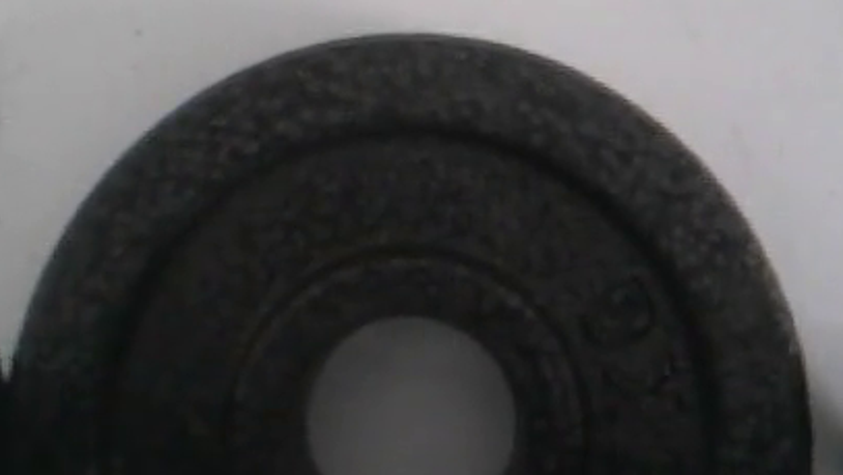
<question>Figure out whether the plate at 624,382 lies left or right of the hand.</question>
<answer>right</answer>
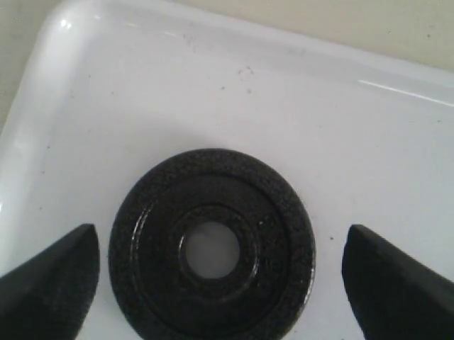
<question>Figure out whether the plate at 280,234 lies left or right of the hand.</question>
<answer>right</answer>
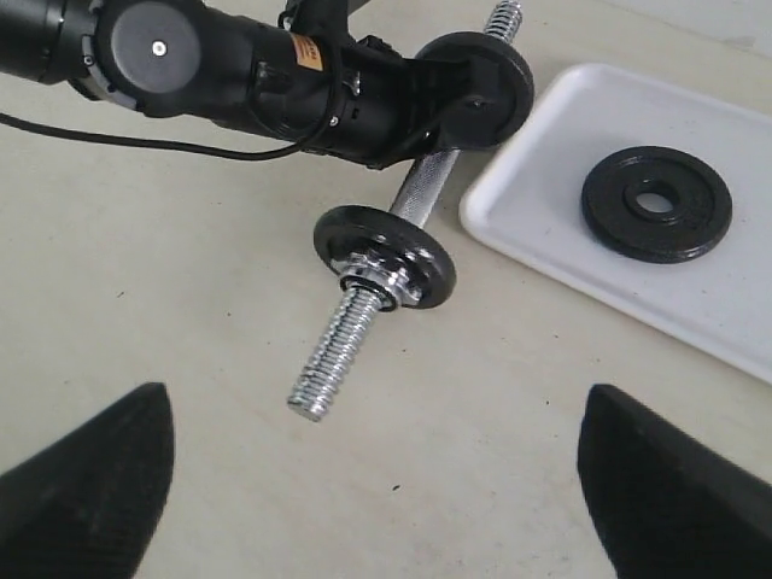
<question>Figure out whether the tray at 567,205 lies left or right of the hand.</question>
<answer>right</answer>
